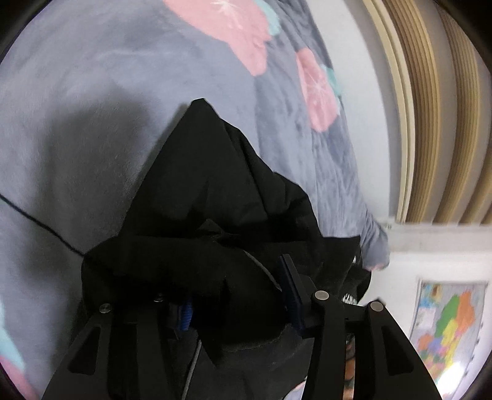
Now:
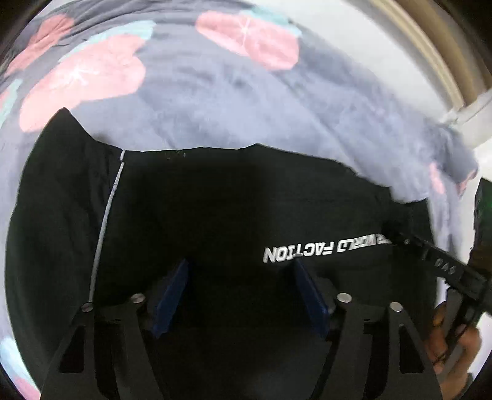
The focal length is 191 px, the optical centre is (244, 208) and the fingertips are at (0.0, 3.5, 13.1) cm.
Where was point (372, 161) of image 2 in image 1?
[325, 219]
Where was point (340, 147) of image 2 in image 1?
[317, 201]
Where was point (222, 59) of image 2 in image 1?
[298, 101]
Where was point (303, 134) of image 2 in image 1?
[310, 185]
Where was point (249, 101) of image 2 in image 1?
[298, 143]
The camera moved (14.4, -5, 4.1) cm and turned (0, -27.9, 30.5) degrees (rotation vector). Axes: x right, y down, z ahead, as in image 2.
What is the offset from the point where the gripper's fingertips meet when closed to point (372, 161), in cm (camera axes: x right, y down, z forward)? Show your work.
In image 1: (325, 219)
Lens distortion: too large to triangulate
Depth by eye ≈ 25.1 cm
Right of the camera ≈ 20.9 cm
Down from the camera ≈ -7.8 cm
From the fingertips = (right, down, depth) - fingertips = (20.9, -7.8, 25.1) - (0.0, 3.5, 13.1) = (20.9, -11.3, 12.0) cm
Between the fingers? no
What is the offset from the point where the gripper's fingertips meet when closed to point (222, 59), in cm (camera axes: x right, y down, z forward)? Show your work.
In image 1: (298, 101)
Lens distortion: significant, but it mostly cancels in the depth
Corrected for the turn = (298, 101) rotated by (0, 27.9, -30.5) degrees = (333, 36)
Shift in x = 333 - 222 = 111 px
Pixels from centre = 333 - 244 = 89 px
Depth = (focal length * move right - pixels from centre * move ahead) / shift = (191 * 14.4 - 89 * 4.1) / 111 = (2750.4 - 364.9) / 111 = 2385.5 / 111 = 21.5 cm
Right of the camera ≈ -3.2 cm
Down from the camera ≈ -21.9 cm
From the fingertips = (right, down, depth) - fingertips = (-3.2, -21.9, 21.5) - (0.0, 3.5, 13.1) = (-3.2, -25.4, 8.4) cm
Between the fingers? no
